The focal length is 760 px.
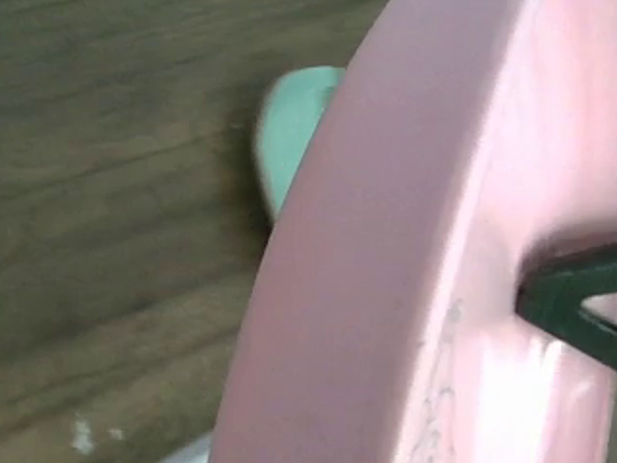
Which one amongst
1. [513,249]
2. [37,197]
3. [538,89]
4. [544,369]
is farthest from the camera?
[37,197]

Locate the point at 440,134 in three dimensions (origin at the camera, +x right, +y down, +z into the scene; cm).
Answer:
(1.1, -0.8, 6.5)

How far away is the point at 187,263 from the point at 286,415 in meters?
0.352

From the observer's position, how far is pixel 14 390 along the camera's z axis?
0.311 meters

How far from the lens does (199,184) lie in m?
0.435

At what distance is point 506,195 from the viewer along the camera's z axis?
6.85 inches

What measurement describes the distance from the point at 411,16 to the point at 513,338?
0.139 meters

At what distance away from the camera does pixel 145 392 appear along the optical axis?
1.160ft

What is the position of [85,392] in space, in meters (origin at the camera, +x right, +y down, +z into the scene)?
(-0.102, 0.073, 0.333)

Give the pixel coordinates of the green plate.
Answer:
(290, 149)

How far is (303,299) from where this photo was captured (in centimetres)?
6.3

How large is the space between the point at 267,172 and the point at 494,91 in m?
0.382

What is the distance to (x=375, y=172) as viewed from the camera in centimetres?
6.6

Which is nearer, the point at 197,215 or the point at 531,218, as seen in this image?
the point at 531,218

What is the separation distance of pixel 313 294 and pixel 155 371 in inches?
12.44

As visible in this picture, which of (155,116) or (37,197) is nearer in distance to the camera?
(37,197)

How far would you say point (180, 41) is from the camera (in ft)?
1.559

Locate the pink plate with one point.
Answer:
[454, 313]

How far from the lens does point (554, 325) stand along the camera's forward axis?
203 mm
